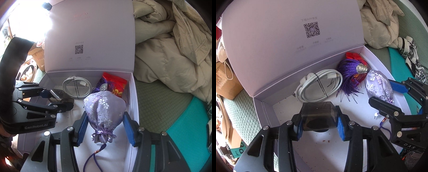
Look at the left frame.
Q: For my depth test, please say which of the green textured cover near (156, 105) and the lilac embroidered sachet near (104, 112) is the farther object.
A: The green textured cover
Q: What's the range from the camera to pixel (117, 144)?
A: 12.8 cm
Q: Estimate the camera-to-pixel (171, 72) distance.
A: 16.2 cm
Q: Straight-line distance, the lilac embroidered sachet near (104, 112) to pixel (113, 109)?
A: 1.2 cm
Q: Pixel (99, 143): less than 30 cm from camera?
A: Yes
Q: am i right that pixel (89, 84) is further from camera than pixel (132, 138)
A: Yes
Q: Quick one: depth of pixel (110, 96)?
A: 11.3 cm
